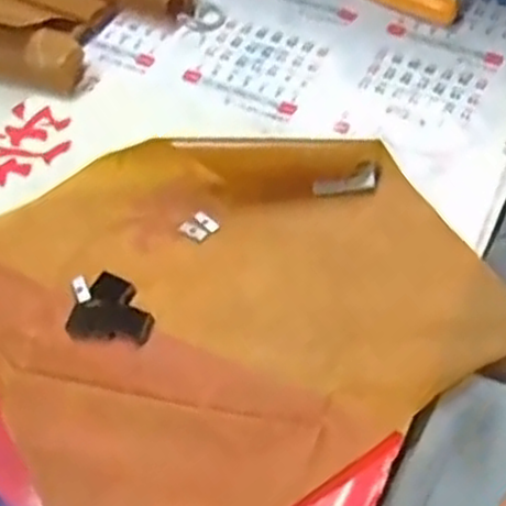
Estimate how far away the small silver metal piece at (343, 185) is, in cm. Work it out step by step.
Endpoints: (312, 185), (378, 176)
True span ~ 3.0 cm
Span in pixels = sqrt((378 - 312)**2 + (185 - 176)**2) = 67 px
Focal length ~ 810 px
Distance from the camera = focal length * true span / span in pixels = 810 * 3.0 / 67 = 36.3 cm
